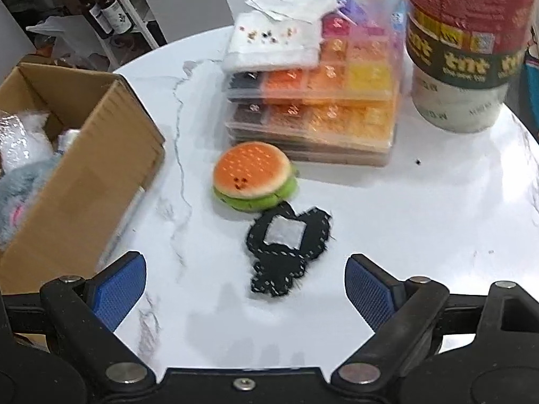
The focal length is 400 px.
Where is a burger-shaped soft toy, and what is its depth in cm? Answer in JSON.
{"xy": [252, 178], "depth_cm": 28.0}
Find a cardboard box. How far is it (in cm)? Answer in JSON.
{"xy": [113, 161], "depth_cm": 28.2}
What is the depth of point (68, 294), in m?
0.083
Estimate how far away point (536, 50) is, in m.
0.874
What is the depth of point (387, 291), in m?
0.098
